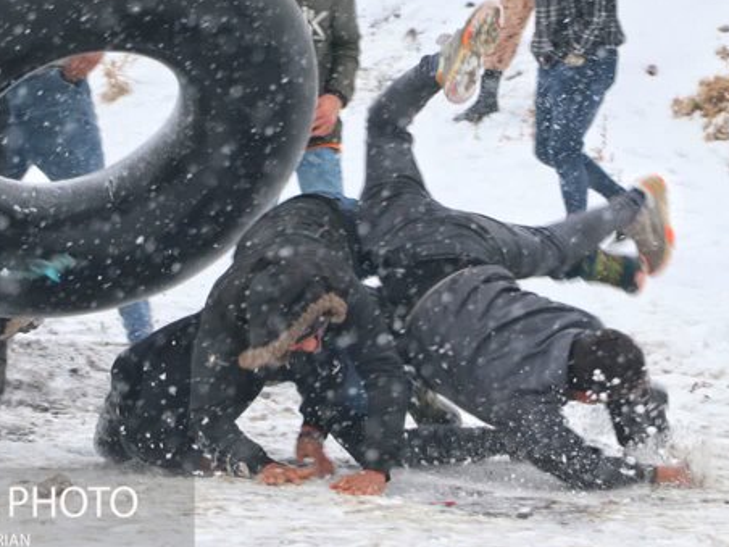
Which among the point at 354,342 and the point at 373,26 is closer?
the point at 354,342

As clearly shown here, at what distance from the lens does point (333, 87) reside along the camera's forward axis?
11.6 m

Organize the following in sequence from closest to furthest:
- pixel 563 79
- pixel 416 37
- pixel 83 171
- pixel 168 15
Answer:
pixel 168 15
pixel 83 171
pixel 563 79
pixel 416 37

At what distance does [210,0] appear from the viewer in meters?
8.35

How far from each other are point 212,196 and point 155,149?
0.25m

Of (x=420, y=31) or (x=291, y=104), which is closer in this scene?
(x=291, y=104)

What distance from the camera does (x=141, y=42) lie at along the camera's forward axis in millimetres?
8321

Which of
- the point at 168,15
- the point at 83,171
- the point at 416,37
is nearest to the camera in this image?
the point at 168,15

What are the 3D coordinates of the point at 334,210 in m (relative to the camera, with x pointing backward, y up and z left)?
(-9.75, 0.22, 0.10)

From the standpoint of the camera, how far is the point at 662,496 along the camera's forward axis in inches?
332

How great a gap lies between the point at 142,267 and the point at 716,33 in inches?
482

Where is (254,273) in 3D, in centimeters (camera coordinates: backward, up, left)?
(-831, 0, 32)

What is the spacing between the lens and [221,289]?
27.8ft

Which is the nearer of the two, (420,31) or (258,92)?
(258,92)

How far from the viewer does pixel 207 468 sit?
8.74m

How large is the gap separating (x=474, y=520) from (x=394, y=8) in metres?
16.7

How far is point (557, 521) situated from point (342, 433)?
160 centimetres

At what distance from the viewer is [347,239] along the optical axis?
9.70m

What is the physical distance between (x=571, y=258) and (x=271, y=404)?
156 cm

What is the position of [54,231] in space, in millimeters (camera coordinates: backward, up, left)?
(-8849, 131, 966)

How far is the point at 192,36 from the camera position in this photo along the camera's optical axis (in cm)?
842

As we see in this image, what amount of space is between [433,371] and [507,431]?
0.44m

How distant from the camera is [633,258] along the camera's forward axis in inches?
454
